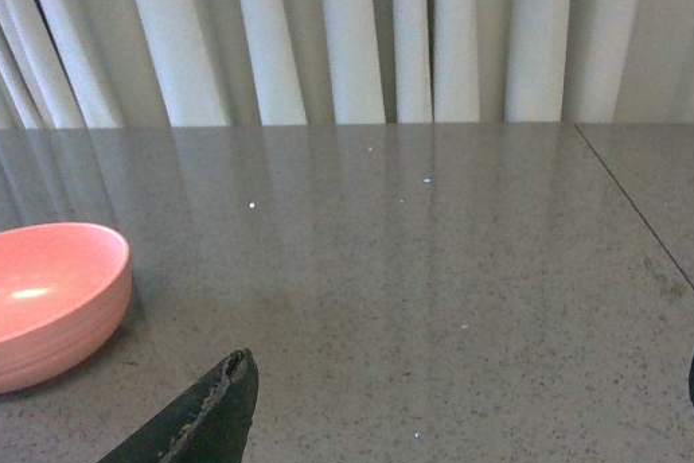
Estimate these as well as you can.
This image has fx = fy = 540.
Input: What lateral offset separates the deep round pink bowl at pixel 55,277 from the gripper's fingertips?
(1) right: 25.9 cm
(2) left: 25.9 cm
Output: 2
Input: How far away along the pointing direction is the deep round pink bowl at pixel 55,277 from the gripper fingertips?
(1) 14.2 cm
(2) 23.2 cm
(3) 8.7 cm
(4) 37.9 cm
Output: 2
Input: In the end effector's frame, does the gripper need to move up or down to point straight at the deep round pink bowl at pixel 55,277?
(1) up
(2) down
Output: 2
